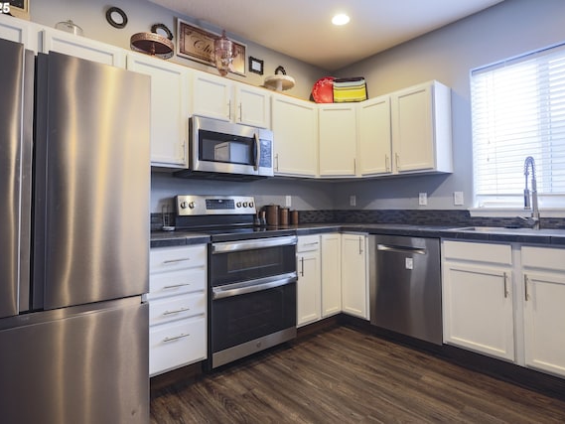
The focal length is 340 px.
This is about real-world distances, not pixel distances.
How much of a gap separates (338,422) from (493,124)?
250 centimetres

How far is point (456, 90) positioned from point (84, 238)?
9.77 ft

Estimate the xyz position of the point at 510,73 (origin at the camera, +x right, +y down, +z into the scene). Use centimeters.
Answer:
(178, -108, 263)

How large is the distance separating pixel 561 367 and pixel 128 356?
225cm

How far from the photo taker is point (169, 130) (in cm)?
232

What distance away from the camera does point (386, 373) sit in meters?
2.17

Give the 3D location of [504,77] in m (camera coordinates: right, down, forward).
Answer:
(1.76, -1.06, 2.66)

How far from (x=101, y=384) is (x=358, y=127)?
2828 millimetres

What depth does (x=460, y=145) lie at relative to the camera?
9.41 feet

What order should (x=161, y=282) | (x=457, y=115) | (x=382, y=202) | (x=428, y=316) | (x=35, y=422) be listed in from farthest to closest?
(x=382, y=202), (x=457, y=115), (x=428, y=316), (x=161, y=282), (x=35, y=422)

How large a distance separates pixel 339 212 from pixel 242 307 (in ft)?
6.33

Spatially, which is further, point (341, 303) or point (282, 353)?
point (341, 303)

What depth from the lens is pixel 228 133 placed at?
2569mm

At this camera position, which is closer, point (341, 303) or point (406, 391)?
point (406, 391)

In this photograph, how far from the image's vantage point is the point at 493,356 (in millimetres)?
2141

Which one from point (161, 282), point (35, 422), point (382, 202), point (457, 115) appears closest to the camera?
point (35, 422)

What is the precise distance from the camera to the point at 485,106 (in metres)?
2.77

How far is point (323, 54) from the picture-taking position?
345cm

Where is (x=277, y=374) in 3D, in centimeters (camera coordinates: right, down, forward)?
(-3, 105, 217)

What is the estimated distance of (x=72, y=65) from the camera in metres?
1.36

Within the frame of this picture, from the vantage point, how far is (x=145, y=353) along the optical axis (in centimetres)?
153

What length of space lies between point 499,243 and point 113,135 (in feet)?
7.28
